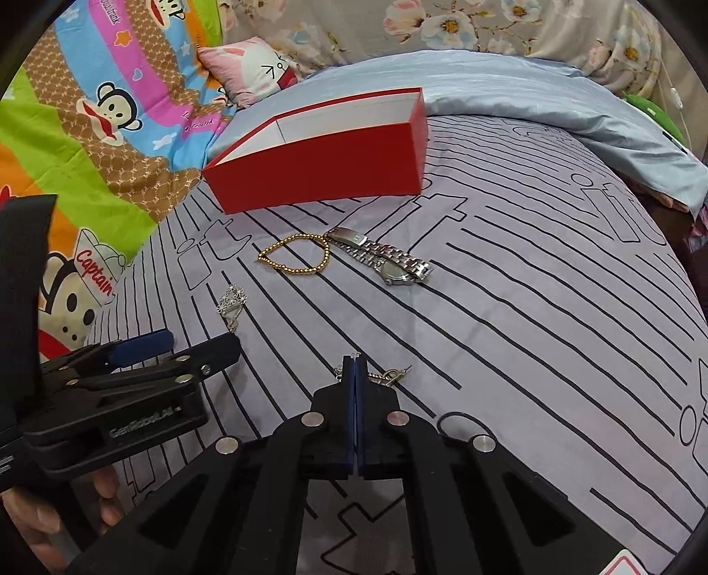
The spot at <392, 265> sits 17.4 centimeters from the camera.
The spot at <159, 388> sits 7.7 centimeters from the camera.
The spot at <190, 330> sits 19.2 centimeters from the camera.
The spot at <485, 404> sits 11.2 centimeters from the camera.
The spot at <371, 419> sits 8.1 centimeters from the camera.
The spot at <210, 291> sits 21.3 centimeters from the camera.
